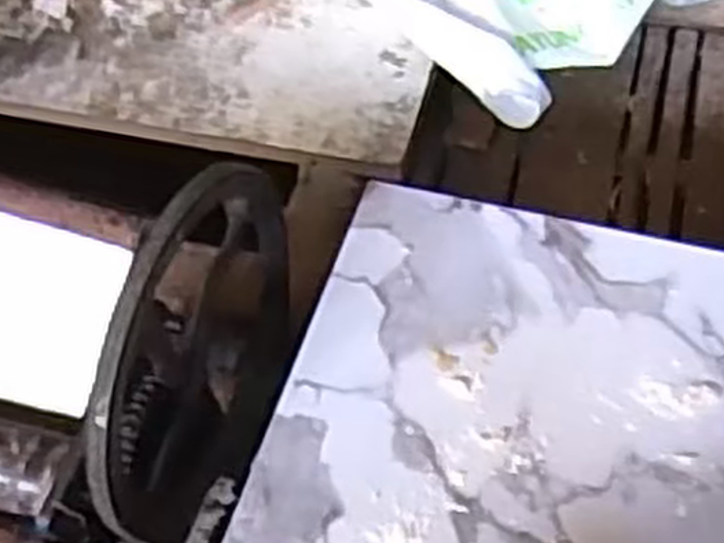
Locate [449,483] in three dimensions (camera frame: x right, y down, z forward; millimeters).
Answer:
(59, 138, 712)

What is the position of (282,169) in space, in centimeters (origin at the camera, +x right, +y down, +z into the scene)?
(-8.1, -10.8, 118.8)

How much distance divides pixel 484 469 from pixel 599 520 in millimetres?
82

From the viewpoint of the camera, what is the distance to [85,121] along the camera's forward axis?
1216 mm

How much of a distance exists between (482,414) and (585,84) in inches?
30.30

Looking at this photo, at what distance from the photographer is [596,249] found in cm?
79.6

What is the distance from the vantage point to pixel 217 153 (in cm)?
118.5

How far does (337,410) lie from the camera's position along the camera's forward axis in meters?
0.76

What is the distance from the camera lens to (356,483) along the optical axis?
723 millimetres

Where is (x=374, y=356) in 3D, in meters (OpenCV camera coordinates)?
(0.011, 0.060, 0.774)

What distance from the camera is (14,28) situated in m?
1.29

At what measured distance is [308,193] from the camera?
3.790ft

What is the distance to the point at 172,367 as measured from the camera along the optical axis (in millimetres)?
765

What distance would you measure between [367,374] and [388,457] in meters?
0.06

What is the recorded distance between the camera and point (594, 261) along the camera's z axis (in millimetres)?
791

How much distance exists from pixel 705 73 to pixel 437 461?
2.828ft

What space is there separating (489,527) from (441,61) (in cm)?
61.3

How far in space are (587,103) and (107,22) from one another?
1.909 ft
